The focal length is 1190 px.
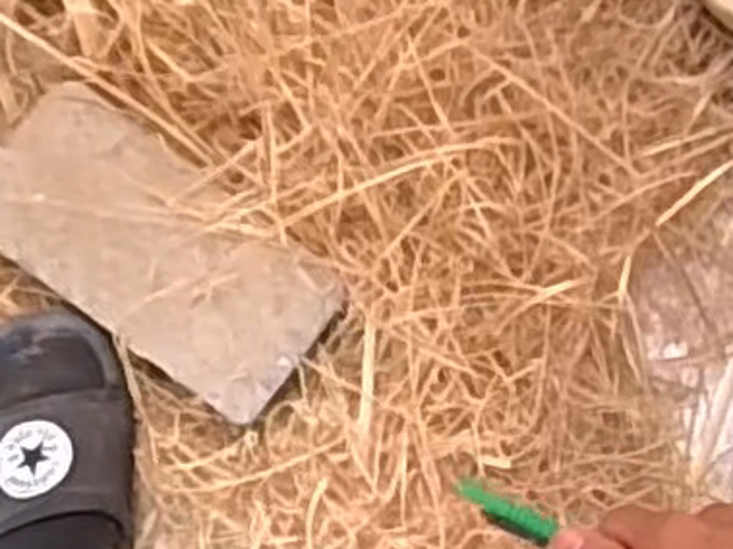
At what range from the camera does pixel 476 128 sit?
71.9 cm

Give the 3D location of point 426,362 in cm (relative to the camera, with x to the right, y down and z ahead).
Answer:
(3.7, 5.3, 70.5)

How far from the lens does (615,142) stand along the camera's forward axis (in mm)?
733

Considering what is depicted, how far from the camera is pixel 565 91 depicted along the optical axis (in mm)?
706

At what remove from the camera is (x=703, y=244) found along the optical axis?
2.491ft

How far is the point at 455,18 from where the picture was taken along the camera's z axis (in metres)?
0.724

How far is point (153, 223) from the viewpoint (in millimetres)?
703

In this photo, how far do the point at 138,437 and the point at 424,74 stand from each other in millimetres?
281

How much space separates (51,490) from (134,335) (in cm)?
9.8

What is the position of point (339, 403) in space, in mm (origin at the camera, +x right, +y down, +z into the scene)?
(-15, 78, 717)

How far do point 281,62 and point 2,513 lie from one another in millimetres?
305

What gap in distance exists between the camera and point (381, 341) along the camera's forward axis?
712 millimetres

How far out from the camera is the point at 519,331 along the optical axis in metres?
0.687

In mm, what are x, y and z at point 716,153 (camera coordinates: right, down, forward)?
(225, -77, 749)

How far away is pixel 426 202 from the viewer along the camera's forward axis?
69.2 centimetres

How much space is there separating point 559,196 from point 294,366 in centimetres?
18.6

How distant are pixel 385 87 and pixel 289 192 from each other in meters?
0.085

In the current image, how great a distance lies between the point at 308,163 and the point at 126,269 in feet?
0.404
